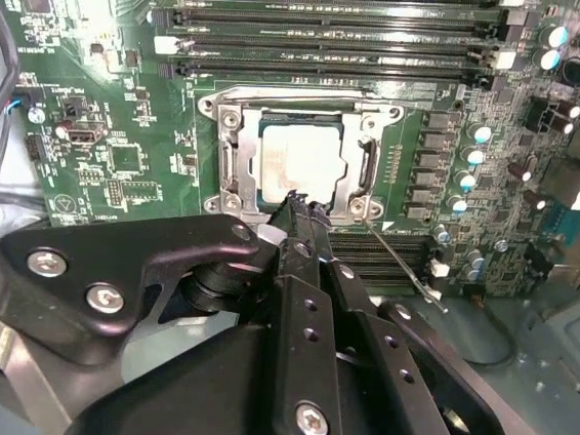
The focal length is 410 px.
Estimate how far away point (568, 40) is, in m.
0.186
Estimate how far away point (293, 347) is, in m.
0.075
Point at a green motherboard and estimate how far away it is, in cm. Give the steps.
Pixel: (453, 103)
Endpoints: (27, 147), (569, 147)
Size in the image = 569 - 27 = 542 px
Physical size: about 28.6 cm
Distance from the camera = focal length * physical size / size in the image = 410 * 28.6 / 542 = 21.6 cm
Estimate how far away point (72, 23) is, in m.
0.183
